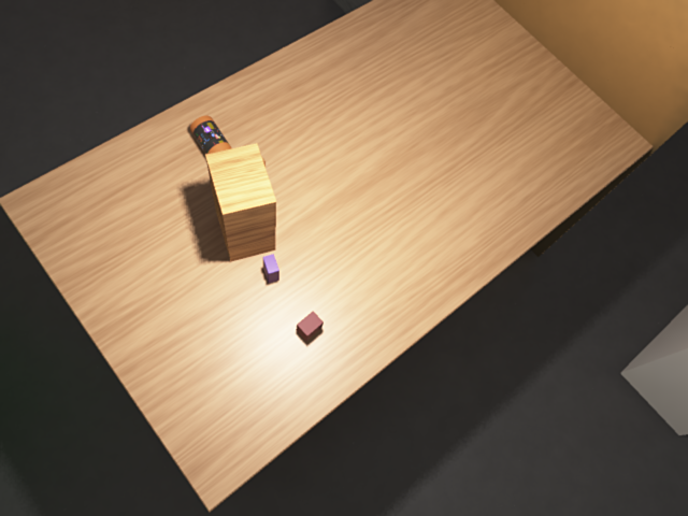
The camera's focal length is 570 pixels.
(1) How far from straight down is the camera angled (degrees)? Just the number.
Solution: 24
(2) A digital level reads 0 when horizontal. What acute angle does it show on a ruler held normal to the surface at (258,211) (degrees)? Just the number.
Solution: 1
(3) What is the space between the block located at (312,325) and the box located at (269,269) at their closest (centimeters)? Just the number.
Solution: 10.4
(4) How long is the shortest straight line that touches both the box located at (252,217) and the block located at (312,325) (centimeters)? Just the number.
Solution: 16.6
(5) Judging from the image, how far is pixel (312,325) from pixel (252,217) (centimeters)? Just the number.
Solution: 24.5
